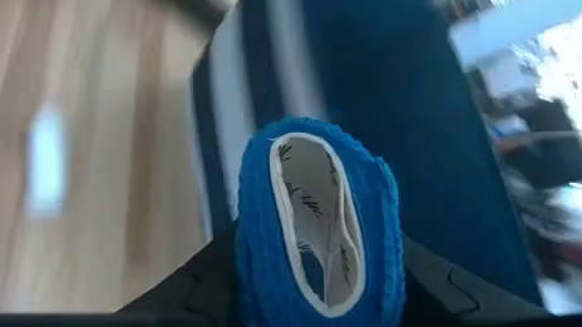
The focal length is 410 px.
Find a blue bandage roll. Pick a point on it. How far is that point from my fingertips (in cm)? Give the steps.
Where the fingertips would meet: pixel (305, 228), depth ≈ 10.9 cm
Blue bandage roll: pixel (315, 308), depth ≈ 7.1 cm
Forward = object depth − fingertip depth = 7.1 − 10.9 = -3.8 cm
Right of the fingertips ≈ -0.2 cm
Down from the fingertips ≈ 0.8 cm
Distance = √(forward² + right² + down²) = √((-3.8)² + (-0.2)² + 0.8²) = 3.9 cm
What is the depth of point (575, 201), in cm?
264.4
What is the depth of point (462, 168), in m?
0.485
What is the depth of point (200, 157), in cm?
48.3
